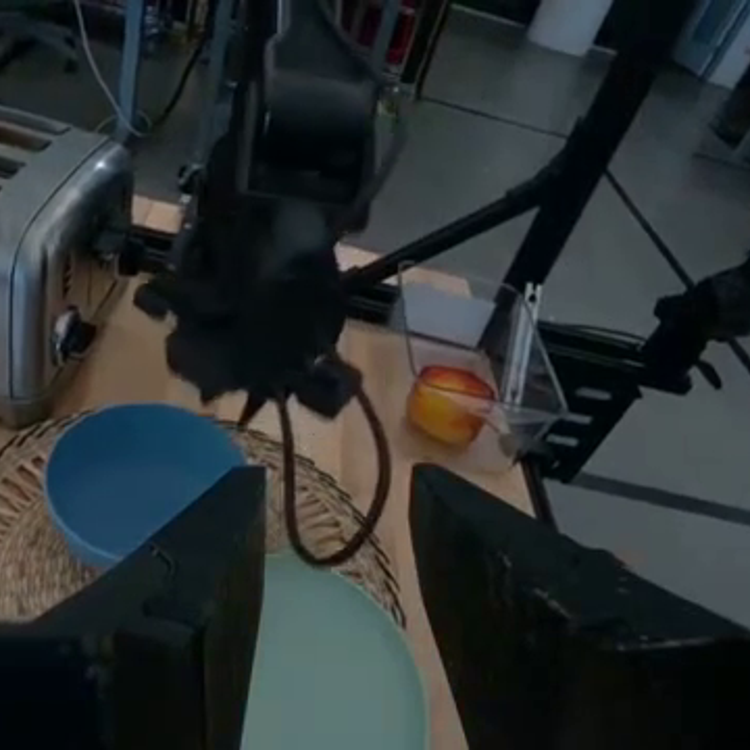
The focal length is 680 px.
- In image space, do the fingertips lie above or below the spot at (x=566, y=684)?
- The fingertips appear above the spot at (x=566, y=684) in the shot.
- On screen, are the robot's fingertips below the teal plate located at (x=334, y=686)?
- No.
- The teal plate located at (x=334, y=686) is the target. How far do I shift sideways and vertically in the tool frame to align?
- Go 23mm to the right and 304mm down.
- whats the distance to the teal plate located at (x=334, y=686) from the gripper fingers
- 407mm in a straight line.
